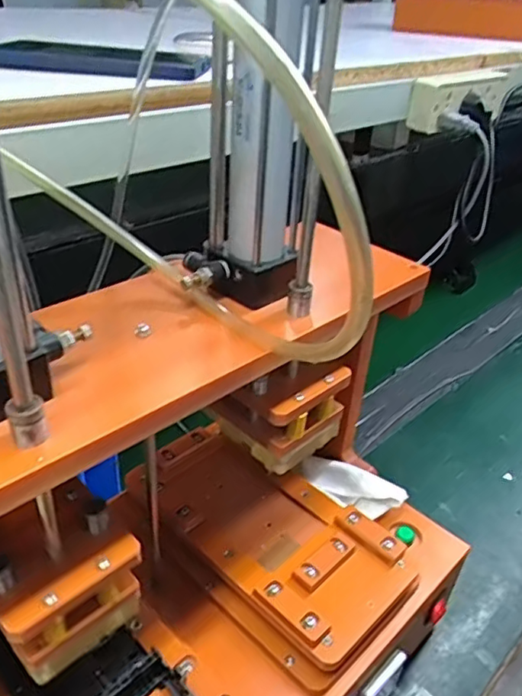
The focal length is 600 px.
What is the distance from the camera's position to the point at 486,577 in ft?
2.118

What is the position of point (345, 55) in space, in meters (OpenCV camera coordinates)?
(0.157, -0.544, 1.129)

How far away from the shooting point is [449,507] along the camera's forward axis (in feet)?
2.401

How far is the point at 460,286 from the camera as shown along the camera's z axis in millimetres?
1299

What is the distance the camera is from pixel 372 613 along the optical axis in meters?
0.430

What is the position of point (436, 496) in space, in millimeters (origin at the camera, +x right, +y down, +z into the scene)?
(225, 192, 754)

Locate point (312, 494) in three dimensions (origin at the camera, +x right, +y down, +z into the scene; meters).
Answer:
(0.046, 0.130, 0.523)

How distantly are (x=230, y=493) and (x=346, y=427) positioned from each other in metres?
0.126

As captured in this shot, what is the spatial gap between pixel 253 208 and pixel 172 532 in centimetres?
27.7

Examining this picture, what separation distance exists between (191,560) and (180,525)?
29mm

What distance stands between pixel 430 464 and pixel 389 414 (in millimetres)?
128

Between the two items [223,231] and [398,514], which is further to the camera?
[398,514]

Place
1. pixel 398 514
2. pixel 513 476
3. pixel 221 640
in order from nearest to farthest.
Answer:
pixel 221 640 → pixel 398 514 → pixel 513 476

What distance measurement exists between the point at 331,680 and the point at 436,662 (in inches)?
8.32

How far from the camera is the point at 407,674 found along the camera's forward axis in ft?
1.808

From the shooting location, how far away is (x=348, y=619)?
420mm

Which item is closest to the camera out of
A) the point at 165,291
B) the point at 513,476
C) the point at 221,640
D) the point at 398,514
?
the point at 165,291

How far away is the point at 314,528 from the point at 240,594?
0.085 metres

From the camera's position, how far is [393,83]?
0.655m

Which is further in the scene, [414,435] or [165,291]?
[414,435]

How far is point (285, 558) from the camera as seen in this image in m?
0.465

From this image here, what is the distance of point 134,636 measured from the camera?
396 mm
